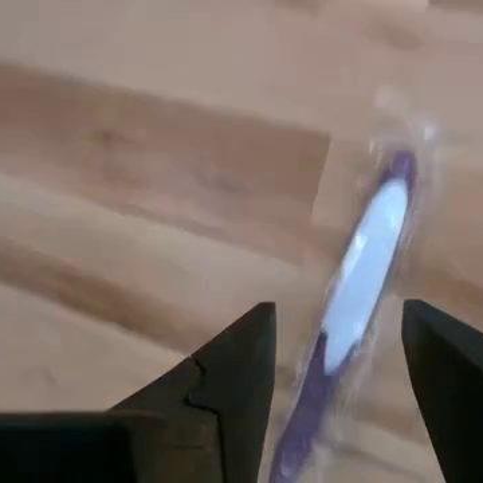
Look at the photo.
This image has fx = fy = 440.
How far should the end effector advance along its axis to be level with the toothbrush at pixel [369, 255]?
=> 2.9 cm
